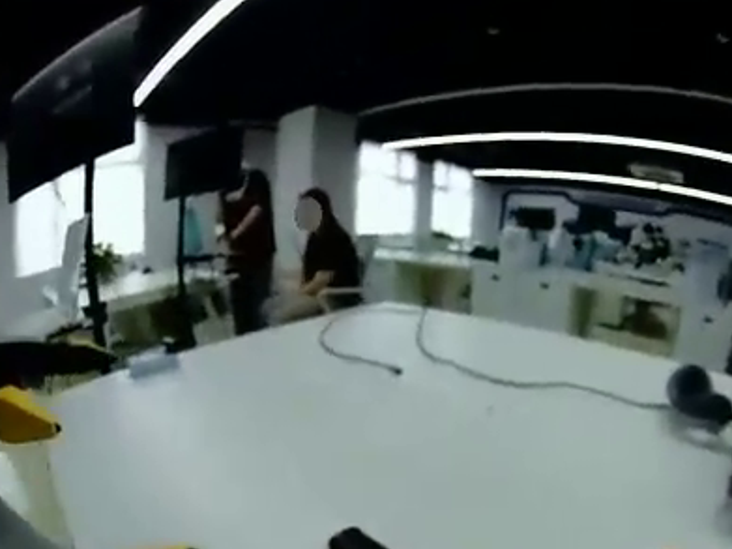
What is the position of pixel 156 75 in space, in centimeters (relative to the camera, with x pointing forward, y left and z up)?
(277.3, 181.5, 179.9)

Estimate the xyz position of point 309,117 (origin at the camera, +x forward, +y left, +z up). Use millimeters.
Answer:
(3895, 612, 1657)

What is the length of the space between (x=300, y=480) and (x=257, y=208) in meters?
2.352

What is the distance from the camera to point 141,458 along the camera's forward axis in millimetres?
430

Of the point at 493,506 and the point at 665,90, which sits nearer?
the point at 493,506

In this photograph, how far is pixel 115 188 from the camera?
3.414 metres

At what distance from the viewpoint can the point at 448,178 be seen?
17.252 ft

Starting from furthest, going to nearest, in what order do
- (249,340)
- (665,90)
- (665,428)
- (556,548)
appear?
1. (665,90)
2. (249,340)
3. (665,428)
4. (556,548)

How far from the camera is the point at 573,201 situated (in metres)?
4.705

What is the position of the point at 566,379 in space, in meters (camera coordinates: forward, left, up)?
(0.694, -0.396, -0.197)

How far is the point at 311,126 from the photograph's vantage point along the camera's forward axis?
3.853 meters

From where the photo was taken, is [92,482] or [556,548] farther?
[92,482]

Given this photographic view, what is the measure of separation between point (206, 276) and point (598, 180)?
4.663 meters

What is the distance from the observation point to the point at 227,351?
0.865m

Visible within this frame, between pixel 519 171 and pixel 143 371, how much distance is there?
205.91 inches

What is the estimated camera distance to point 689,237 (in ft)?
11.528

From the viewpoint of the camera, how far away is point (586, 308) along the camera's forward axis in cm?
259.8

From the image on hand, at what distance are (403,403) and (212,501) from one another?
1.105 ft

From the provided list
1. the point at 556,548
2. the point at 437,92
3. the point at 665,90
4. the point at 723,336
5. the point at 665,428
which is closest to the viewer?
the point at 556,548

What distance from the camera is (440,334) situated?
1.003m

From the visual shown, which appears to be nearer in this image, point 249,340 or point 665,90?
point 249,340

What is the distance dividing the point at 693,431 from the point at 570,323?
209.7cm

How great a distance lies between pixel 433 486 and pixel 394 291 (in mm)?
2972
